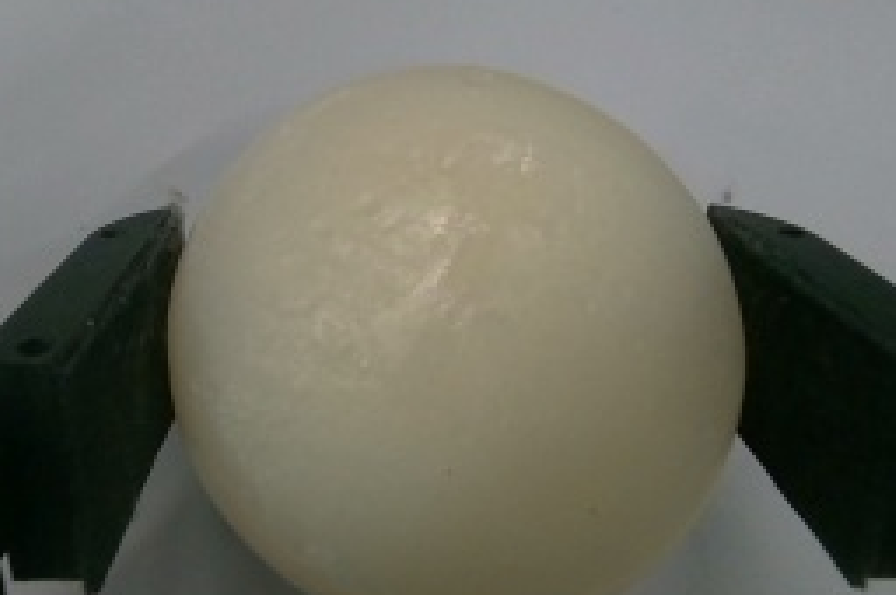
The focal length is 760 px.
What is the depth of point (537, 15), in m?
0.14
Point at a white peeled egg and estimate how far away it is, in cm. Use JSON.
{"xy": [460, 344], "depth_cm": 7.1}
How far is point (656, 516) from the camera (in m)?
0.07
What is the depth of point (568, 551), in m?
0.07
